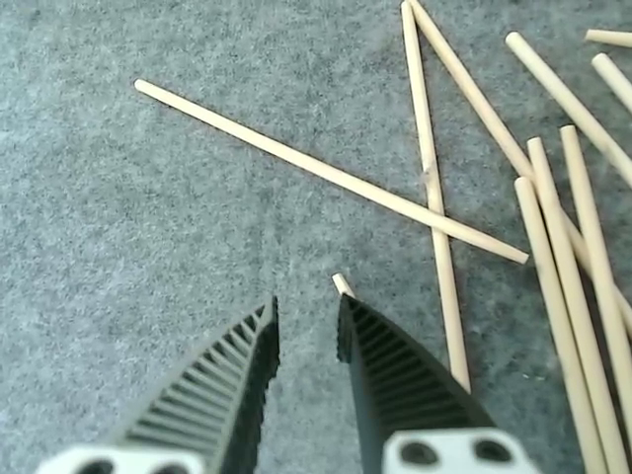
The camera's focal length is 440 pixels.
Distance (the long chopstick at pixel 326,170, pixel 592,356) (m)	0.116
spatial distance pixel 386,279 to pixel 38,130 (m)	0.193
range pixel 472,198 to pixel 472,323 (m)	0.048
camera range to pixel 386,279 (m)	0.174
